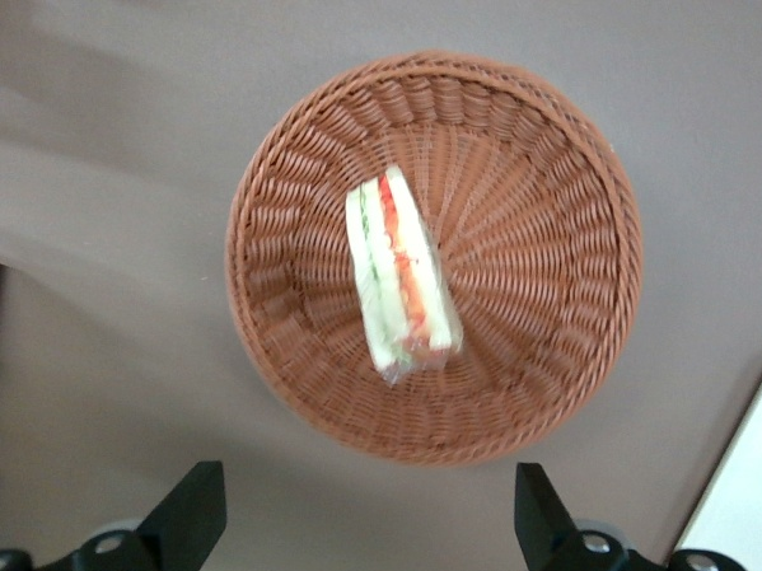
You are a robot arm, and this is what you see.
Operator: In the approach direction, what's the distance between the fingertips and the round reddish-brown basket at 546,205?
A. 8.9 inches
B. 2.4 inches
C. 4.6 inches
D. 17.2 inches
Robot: A.
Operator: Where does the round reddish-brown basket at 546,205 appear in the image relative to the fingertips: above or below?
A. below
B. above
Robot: B.
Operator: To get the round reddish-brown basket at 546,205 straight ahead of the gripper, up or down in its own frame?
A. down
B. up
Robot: B.
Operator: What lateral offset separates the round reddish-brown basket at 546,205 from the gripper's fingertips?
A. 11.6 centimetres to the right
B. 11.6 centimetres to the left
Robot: A.
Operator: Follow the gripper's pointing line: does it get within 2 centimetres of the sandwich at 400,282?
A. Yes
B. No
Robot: B.
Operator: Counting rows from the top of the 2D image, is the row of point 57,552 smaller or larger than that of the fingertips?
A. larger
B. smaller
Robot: A.
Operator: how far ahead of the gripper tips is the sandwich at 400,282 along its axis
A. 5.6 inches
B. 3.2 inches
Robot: A.
